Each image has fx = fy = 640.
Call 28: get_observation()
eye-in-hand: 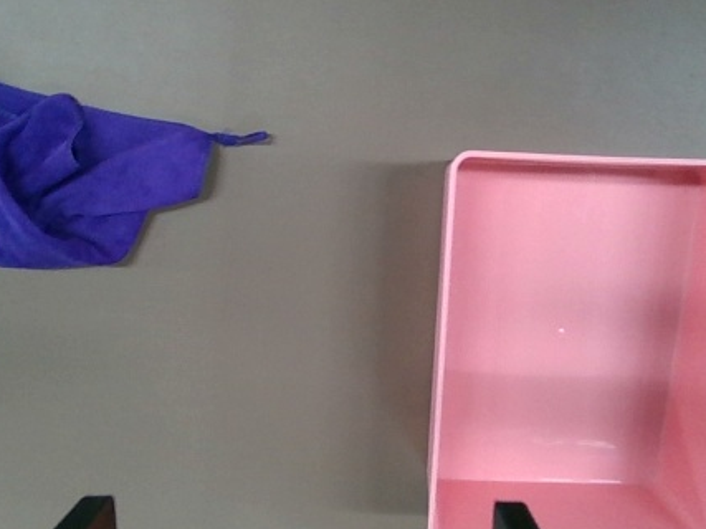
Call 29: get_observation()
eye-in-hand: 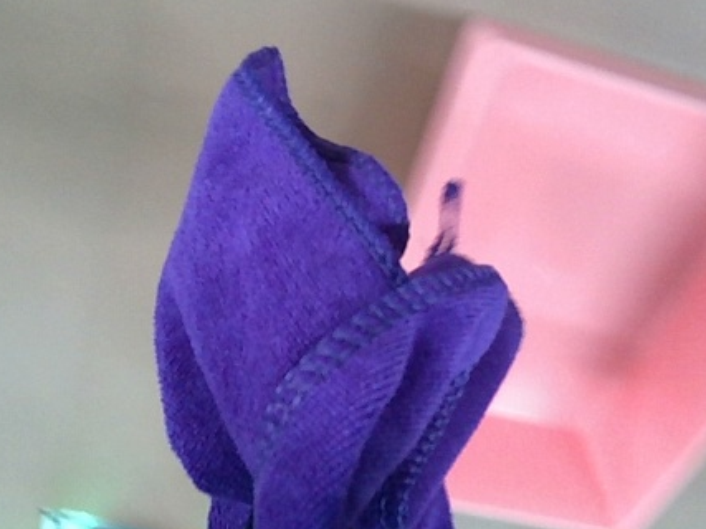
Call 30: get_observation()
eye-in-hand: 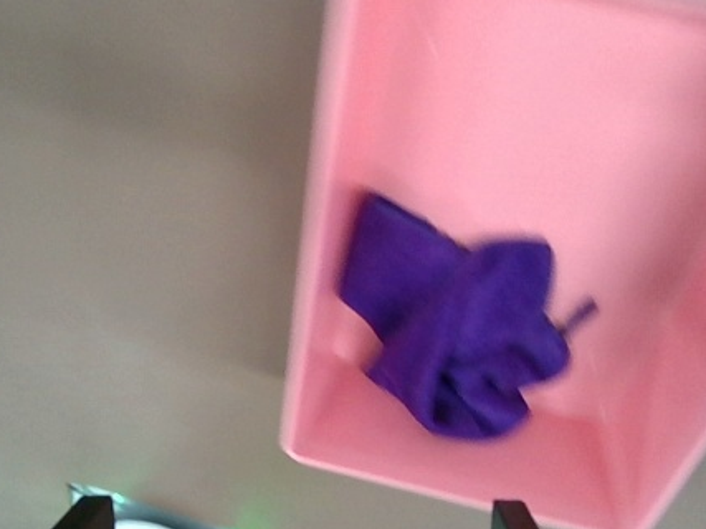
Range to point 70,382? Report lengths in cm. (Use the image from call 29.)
Around 54.8 centimeters.
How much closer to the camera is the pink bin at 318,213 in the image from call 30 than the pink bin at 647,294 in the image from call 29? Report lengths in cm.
15.7 centimeters.
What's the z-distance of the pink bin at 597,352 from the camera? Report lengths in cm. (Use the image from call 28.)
Around 58.1 centimeters.
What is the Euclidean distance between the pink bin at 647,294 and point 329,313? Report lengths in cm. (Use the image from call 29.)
Around 42.3 centimeters.
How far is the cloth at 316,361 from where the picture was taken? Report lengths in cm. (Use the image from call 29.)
Around 11.6 centimeters.
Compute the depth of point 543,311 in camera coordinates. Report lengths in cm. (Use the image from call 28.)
Around 57.5 centimeters.
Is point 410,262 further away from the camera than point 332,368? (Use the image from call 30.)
No.
